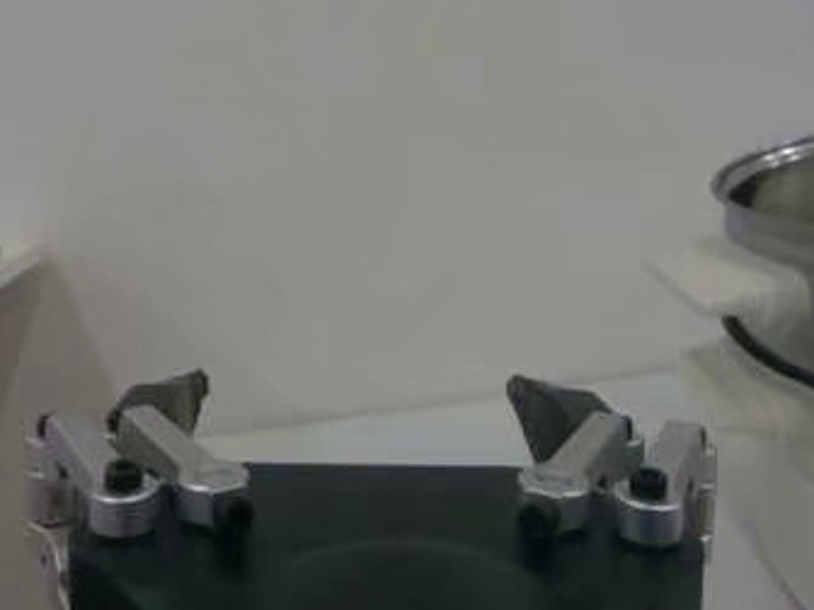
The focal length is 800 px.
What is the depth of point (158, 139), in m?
0.70
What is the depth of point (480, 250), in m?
0.69
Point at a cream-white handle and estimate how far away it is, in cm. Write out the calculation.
Position in the image: (730, 284)
Opposite edges: (664, 254), (806, 317)
Size in pixels = √((806 - 664)² + (317 - 254)²) = 155 px
True size ≈ 7.5 cm
Distance = focal length · true size / size in pixels = 800 · 7.5 / 155 = 38.7 cm
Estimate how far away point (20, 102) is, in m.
0.70
